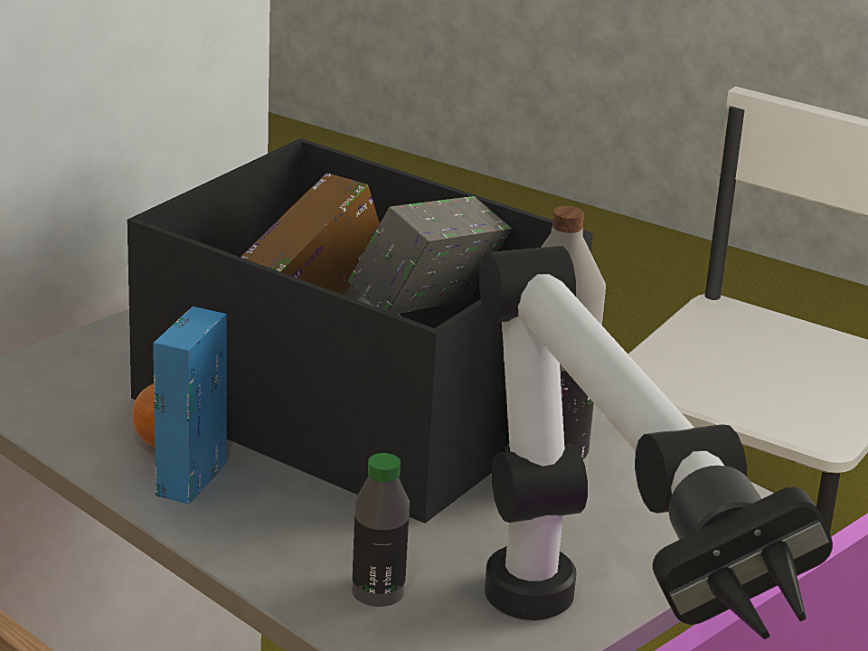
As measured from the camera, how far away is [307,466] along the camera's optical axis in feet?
6.859

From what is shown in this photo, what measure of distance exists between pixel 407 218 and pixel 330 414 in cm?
22.1

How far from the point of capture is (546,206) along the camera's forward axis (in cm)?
495.7

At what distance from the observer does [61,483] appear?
2076 millimetres

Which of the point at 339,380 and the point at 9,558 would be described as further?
the point at 9,558

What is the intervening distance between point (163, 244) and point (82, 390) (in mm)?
232

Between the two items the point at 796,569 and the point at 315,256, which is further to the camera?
the point at 315,256

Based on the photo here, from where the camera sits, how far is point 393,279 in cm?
208.4

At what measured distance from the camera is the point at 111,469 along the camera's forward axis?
208.2 cm

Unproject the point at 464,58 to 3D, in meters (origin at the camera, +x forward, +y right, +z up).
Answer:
(5.012, 0.077, 0.676)

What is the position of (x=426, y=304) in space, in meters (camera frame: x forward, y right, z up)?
(2.153, -0.008, 0.023)

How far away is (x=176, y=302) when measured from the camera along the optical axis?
2115 millimetres

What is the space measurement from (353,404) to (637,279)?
2.663 metres

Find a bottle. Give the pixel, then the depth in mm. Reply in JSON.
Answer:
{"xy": [381, 534], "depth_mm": 1853}

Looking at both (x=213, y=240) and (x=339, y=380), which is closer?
(x=339, y=380)

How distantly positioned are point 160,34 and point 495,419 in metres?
0.655

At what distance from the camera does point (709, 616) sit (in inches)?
58.90

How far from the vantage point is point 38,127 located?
228.1 cm
